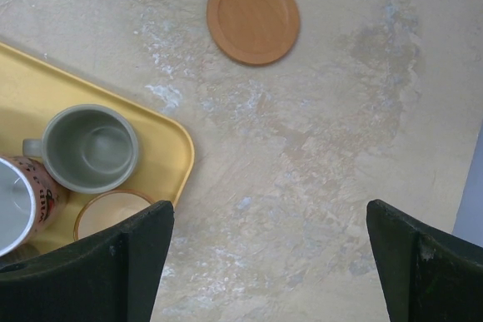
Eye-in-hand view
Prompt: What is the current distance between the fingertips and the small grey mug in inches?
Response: about 8.2in

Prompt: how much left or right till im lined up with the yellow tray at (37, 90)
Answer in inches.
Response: left: 7.8in

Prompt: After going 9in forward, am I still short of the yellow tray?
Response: nope

